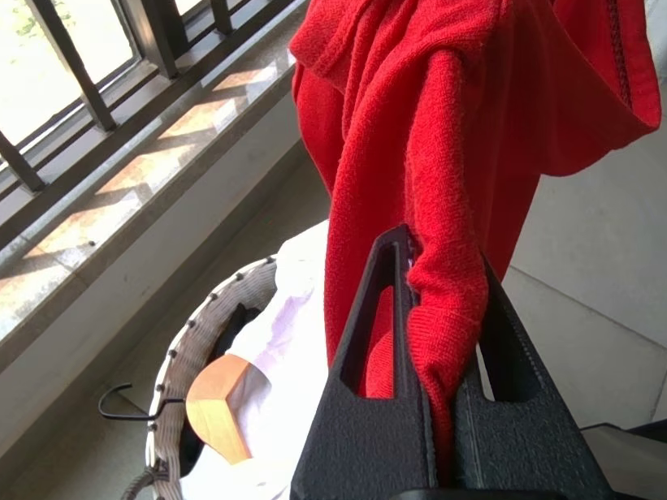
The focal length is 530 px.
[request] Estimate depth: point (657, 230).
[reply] Approx. 41.6 in
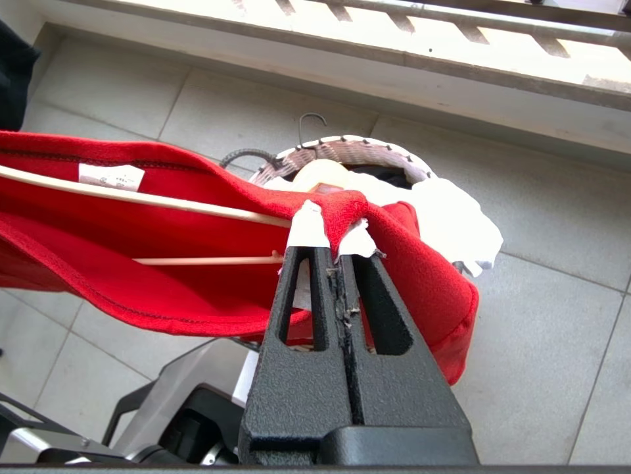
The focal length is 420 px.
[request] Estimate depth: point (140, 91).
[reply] Approx. 52.6 in
